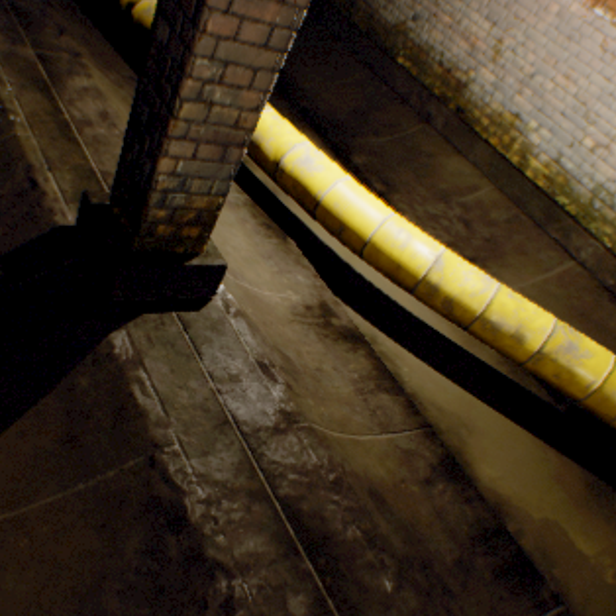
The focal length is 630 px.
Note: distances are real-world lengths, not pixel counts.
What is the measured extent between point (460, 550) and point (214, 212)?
223 cm

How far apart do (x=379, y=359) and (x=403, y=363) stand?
0.39 meters

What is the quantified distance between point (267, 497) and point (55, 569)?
3.00 ft

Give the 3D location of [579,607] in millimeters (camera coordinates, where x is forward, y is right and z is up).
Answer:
(3680, 1582, -1777)

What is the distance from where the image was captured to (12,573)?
2.23 m

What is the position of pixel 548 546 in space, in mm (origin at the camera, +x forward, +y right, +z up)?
(3957, 1493, -1518)

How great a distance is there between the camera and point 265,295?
4313mm

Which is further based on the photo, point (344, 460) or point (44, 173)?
point (44, 173)

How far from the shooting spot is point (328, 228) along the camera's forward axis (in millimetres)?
5009

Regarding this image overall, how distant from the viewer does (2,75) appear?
4.44 meters

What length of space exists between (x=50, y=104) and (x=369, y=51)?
5328 mm

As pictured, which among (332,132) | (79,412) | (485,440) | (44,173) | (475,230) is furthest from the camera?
(332,132)

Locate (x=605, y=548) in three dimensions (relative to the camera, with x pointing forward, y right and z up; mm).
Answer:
(4182, 1941, -1607)

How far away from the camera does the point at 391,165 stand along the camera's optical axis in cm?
728

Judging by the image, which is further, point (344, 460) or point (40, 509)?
point (344, 460)

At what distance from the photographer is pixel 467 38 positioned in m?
7.66

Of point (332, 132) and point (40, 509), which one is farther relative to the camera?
point (332, 132)

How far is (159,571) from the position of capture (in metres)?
2.30

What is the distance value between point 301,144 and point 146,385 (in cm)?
289

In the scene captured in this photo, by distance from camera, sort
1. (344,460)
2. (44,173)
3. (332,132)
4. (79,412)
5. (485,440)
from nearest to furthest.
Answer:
(79,412)
(344,460)
(44,173)
(485,440)
(332,132)

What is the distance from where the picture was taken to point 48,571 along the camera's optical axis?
227 centimetres

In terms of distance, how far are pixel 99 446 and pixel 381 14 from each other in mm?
7645

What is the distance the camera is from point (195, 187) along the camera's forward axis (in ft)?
10.2
